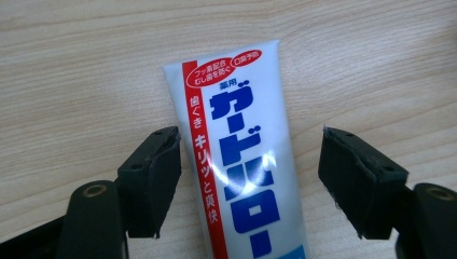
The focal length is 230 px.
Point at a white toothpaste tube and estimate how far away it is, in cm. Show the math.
Location: (225, 89)
Edge pixels: (191, 163), (291, 149)
Span in pixels = sqrt((291 - 191)**2 + (163 - 149)**2) = 101 px
Actual span ~ 4.3 cm
Distance from the camera = focal length * actual span / span in pixels = 230 * 4.3 / 101 = 9.8 cm
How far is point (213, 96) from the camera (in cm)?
10.7
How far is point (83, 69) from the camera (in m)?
0.13
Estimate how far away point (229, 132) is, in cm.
10.0
